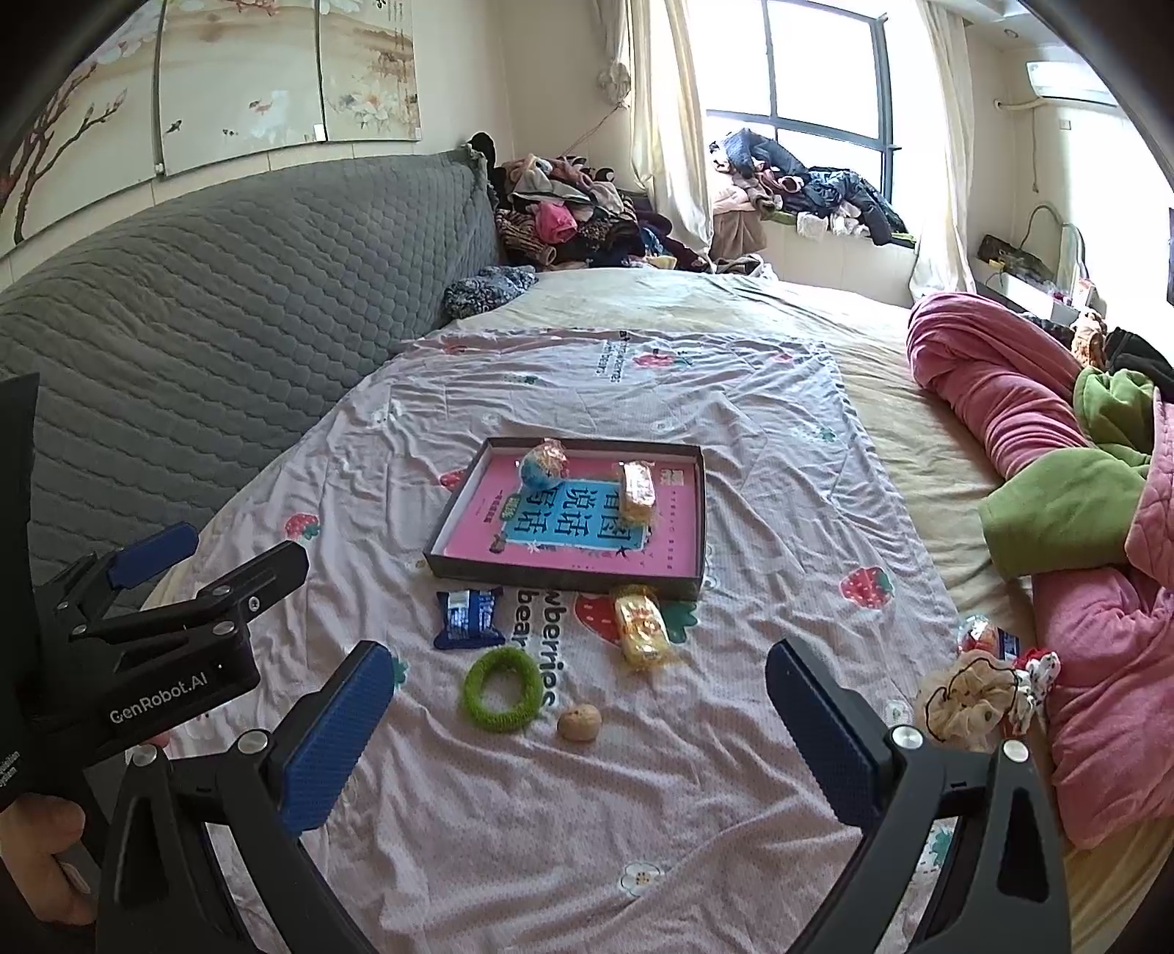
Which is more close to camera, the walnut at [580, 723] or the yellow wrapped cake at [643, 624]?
the walnut
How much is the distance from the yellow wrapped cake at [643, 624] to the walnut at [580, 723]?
11.2 cm
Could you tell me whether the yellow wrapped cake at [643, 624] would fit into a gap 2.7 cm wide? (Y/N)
N
